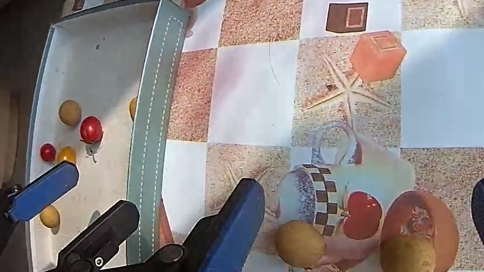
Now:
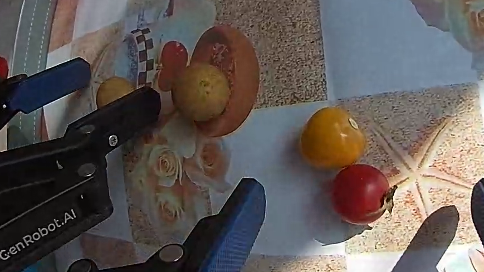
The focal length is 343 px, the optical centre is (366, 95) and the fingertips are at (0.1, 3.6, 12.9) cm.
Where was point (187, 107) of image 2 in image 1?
out of view
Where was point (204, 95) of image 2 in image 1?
out of view
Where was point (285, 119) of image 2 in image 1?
out of view
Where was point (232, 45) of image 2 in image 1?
[433, 213]
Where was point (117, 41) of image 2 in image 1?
[281, 169]
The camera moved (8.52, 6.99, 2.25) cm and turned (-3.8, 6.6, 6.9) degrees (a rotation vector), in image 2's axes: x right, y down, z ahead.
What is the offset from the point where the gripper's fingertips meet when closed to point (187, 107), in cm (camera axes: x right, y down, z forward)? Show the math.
Same point in image 1: out of view, so can't triangulate
Depth ≈ 13.1 cm
Right of the camera ≈ -7.5 cm
Down from the camera ≈ 0.5 cm
From the fingertips = (right, down, depth) − fingertips = (-7.5, 0.5, 13.1) − (0.1, 3.6, 12.9) = (-7.6, -3.1, 0.2) cm
Between the fingers? no
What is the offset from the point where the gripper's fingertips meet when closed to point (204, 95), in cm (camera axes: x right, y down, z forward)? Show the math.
Same point in image 1: out of view, so can't triangulate
Depth ≈ 12.9 cm
Right of the camera ≈ -6.6 cm
Down from the camera ≈ 0.0 cm
From the fingertips = (right, down, depth) − fingertips = (-6.6, 0.0, 12.9) − (0.1, 3.6, 12.9) = (-6.7, -3.6, 0.0) cm
Between the fingers? no
